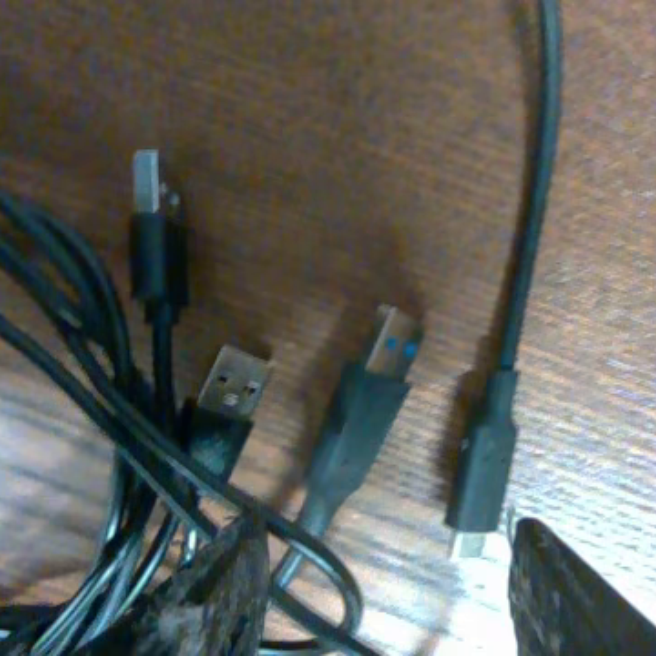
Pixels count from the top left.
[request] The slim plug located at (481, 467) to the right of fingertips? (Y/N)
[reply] Y
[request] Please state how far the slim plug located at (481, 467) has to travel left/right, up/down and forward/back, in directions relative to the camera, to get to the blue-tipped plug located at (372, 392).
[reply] left: 23 millimeters, up: 17 millimeters and back: 6 millimeters
